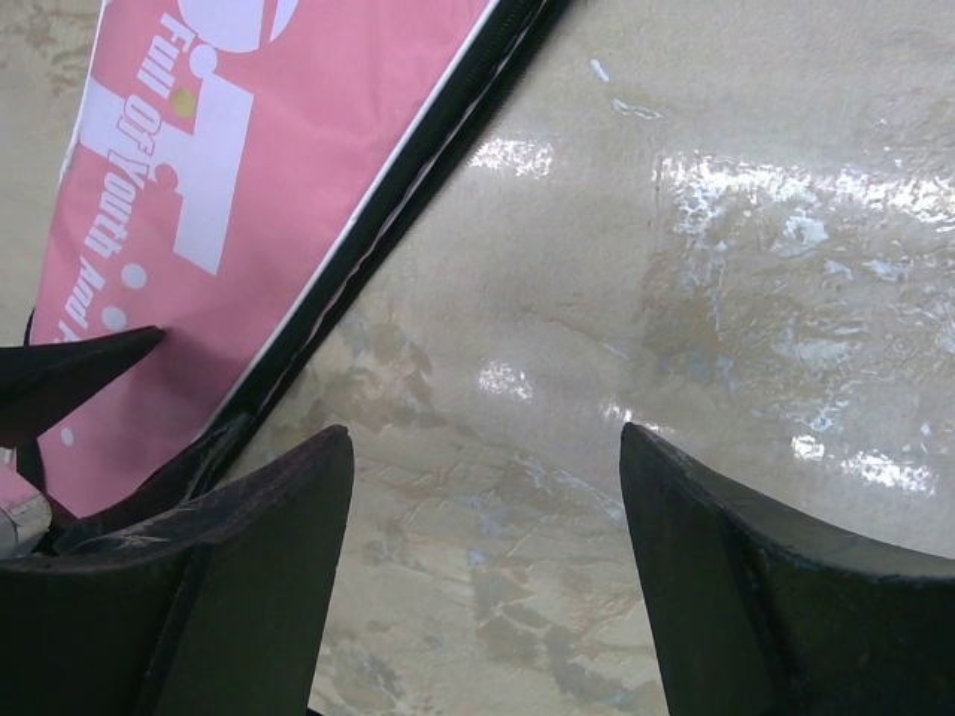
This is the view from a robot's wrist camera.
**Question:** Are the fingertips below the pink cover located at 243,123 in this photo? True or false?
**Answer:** True.

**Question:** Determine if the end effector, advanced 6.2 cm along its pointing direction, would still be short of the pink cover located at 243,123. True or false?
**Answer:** True.

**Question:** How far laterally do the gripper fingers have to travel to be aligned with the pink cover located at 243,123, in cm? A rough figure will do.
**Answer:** Best guess: 10 cm left.

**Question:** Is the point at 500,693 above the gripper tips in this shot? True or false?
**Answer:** False.

